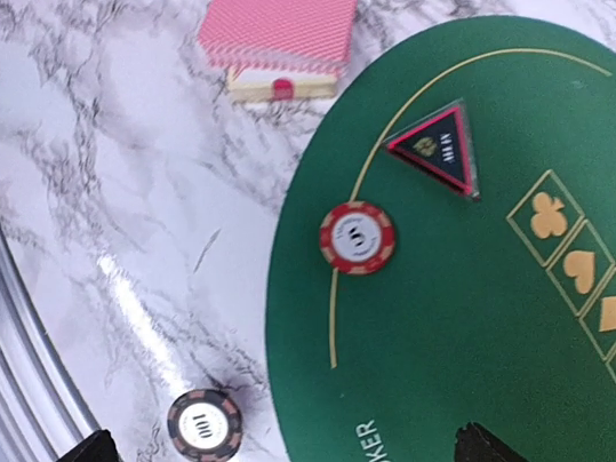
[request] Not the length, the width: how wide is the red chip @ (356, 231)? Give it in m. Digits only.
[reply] 0.041
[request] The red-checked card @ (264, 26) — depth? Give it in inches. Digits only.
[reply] 8.1
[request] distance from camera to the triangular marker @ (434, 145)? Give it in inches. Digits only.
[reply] 8.9
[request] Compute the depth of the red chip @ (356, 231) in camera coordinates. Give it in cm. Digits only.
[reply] 21.1
